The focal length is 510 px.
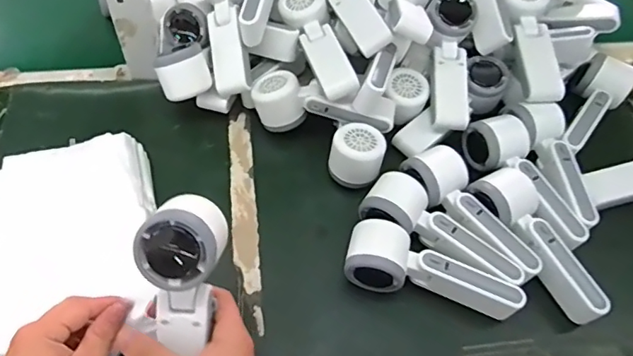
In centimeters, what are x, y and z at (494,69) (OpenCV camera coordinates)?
(21.7, -13.3, 63.9)

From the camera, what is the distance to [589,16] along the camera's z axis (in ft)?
2.187

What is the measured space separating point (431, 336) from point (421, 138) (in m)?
0.225

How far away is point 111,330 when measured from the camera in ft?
1.251

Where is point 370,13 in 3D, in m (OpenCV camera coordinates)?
(0.061, -0.188, 0.585)

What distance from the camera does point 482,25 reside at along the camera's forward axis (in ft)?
2.077

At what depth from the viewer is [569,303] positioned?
52.7 centimetres

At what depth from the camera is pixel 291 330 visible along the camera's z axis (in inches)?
19.96

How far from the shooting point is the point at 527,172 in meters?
0.569

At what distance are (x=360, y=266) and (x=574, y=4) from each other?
47.9cm

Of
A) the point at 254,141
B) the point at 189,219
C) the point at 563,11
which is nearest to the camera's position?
the point at 189,219

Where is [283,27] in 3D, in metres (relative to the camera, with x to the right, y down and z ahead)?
(-0.040, -0.183, 0.616)

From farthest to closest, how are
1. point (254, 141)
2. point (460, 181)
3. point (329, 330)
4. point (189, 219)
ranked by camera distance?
point (254, 141) → point (460, 181) → point (329, 330) → point (189, 219)

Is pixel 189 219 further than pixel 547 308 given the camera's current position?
No

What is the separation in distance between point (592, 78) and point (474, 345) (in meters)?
0.374

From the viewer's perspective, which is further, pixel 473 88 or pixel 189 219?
pixel 473 88

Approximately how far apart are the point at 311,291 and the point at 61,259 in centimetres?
24.9

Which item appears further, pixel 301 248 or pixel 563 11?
pixel 563 11

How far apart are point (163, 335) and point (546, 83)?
49.4 centimetres

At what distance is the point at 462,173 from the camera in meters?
0.564

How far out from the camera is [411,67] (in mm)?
649

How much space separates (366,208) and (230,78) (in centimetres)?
21.9

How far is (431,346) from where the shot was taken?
50.2 centimetres
